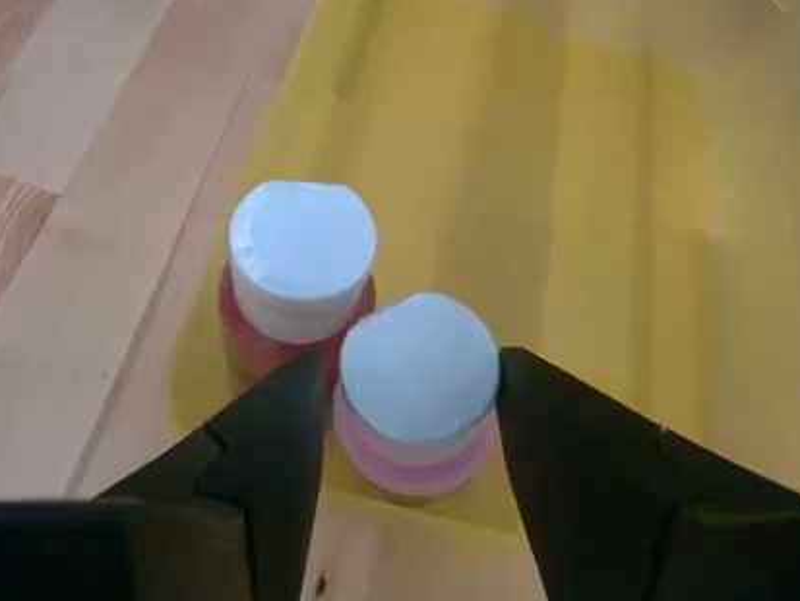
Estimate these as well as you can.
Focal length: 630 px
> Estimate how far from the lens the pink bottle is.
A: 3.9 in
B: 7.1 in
A: 3.9 in
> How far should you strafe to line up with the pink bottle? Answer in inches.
0.1 in to the left
